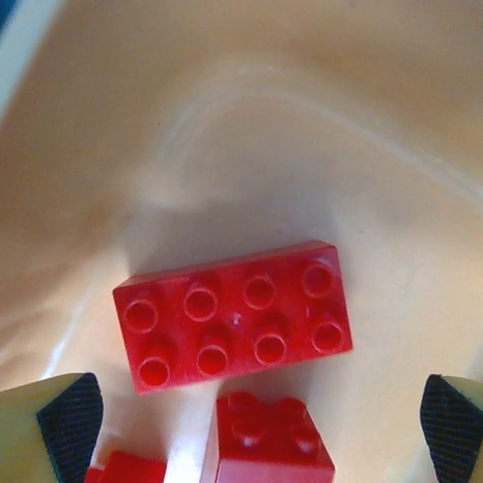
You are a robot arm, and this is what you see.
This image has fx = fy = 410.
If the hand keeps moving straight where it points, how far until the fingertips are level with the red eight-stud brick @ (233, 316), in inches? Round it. 1
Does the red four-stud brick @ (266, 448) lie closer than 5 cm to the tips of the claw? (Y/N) Y
